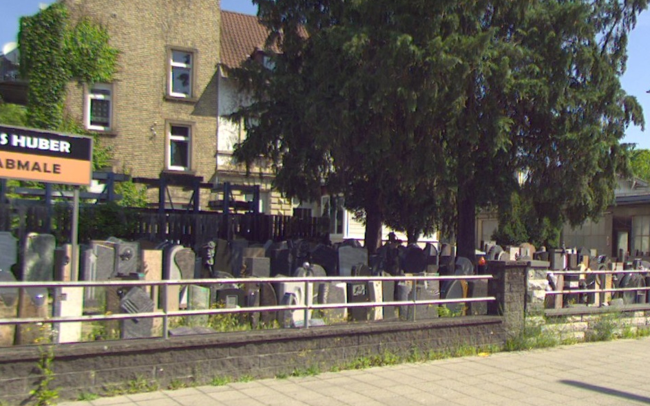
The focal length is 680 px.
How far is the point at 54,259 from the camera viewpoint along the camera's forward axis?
13086mm

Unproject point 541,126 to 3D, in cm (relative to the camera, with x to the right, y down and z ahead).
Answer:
(418, -142, 1287)

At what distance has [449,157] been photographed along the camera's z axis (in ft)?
43.1

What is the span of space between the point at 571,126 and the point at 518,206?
2995 mm

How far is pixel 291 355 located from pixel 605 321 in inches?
204

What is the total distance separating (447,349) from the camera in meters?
8.00

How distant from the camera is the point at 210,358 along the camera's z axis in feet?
21.0

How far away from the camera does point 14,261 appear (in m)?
15.8

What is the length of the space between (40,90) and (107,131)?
9.12ft

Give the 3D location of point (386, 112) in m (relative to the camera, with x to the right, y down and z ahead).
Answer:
(1.20, -1.66, 13.12)

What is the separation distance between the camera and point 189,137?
3083 centimetres

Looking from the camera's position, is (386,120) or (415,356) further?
(386,120)

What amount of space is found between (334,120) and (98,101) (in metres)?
17.2

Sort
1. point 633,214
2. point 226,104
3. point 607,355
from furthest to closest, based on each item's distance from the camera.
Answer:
1. point 633,214
2. point 226,104
3. point 607,355

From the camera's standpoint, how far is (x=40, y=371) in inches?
222

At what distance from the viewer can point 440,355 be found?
795cm

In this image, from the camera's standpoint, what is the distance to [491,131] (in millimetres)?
13898

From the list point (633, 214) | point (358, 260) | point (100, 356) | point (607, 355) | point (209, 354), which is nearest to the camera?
point (100, 356)

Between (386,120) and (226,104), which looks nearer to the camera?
(386,120)

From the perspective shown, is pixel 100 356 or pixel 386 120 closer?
pixel 100 356

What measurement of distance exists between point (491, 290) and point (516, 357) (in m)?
0.88

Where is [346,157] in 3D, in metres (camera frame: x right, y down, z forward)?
(0.46, -0.86, 13.76)

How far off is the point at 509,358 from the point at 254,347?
319 cm
